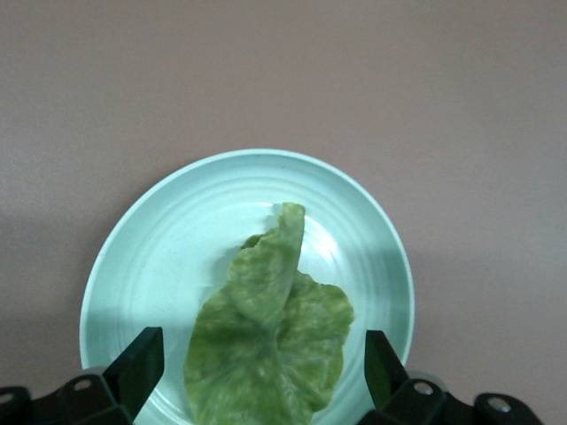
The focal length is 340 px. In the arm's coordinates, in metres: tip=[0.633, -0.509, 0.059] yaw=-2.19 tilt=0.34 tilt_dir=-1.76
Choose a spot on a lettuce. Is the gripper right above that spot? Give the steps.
Lettuce: pixel (264, 359)
Spot straight below the gripper: (247, 324)
Error right in the image ≈ 0.012 m
Error up in the image ≈ -0.023 m
Image right, in the arm's axes = (cos(yaw), sin(yaw)) = (cos(-2.19), sin(-2.19)) = (-0.580, -0.814)
Image up, in the arm's axes = (-sin(yaw), cos(yaw)) = (0.814, -0.580)
Move = error right × image right + error up × image up = 0.012 × (-0.580, -0.814) + (-0.023) × (0.814, -0.580) = (-0.026, 0.004) m
New position = tip + move = (0.633, -0.509) + (-0.026, 0.004) = (0.607, -0.505) m
Distance to move = √((-0.026)² + 0.004²) = 0.026 m
Lined up (within 0.02 m)? 0.026 ≥ 0.02, so no
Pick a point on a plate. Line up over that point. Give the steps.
Plate: pixel (168, 252)
Spot straight below the gripper: (247, 324)
Error right in the image ≈ -0.044 m
Error up in the image ≈ 0.043 m
Image right, in the arm's axes = (cos(yaw), sin(yaw)) = (cos(-2.19), sin(-2.19)) = (-0.580, -0.814)
Image up, in the arm's axes = (-sin(yaw), cos(yaw)) = (0.814, -0.580)
Move = error right × image right + error up × image up = -0.044 × (-0.580, -0.814) + 0.043 × (0.814, -0.580) = (0.061, 0.011) m
New position = tip + move = (0.633, -0.509) + (0.061, 0.011) = (0.694, -0.498) m
Distance to move = √(0.061² + 0.011²) = 0.062 m
Lined up already (within 0.02 m)? 0.062 ≥ 0.02, so no
